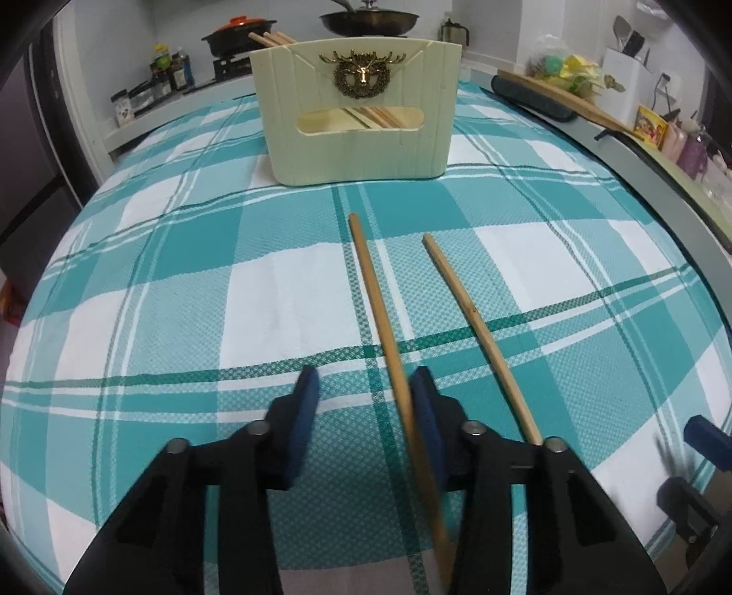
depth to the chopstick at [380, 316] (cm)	14.2
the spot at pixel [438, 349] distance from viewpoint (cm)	13.2
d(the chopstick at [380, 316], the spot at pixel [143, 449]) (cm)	14.8
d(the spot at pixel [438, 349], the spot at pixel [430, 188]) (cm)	14.6
